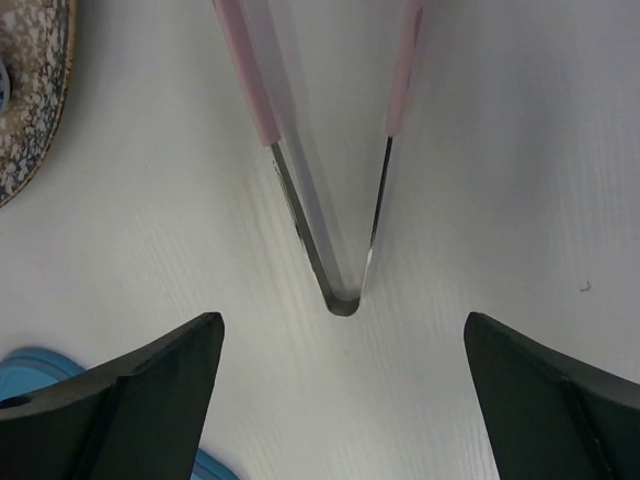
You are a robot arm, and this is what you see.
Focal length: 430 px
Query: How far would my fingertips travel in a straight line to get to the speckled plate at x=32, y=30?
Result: Close to 17.9 cm.
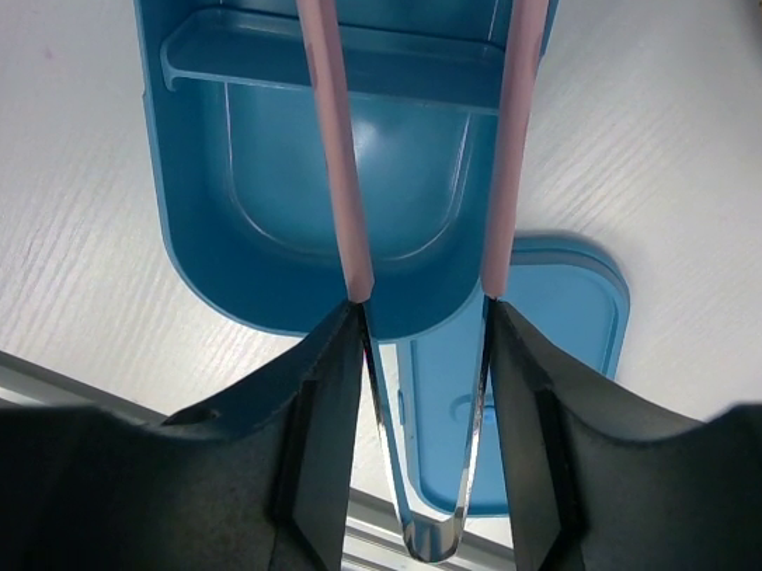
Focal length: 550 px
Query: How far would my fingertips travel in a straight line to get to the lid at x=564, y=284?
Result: Close to 9.4 cm.
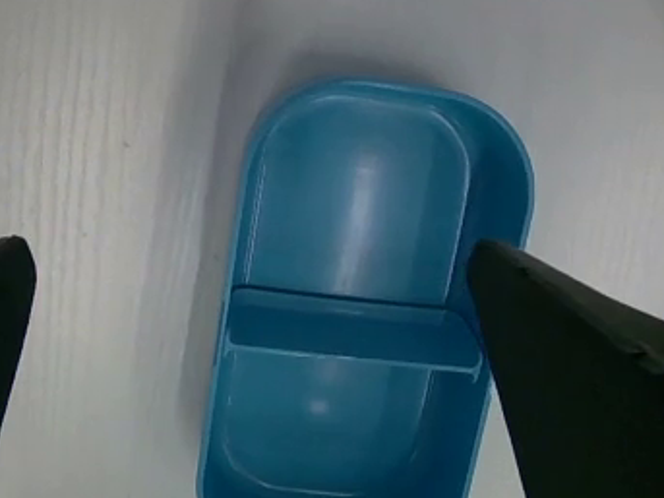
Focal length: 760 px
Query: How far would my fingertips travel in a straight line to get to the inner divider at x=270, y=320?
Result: Close to 14.9 cm.
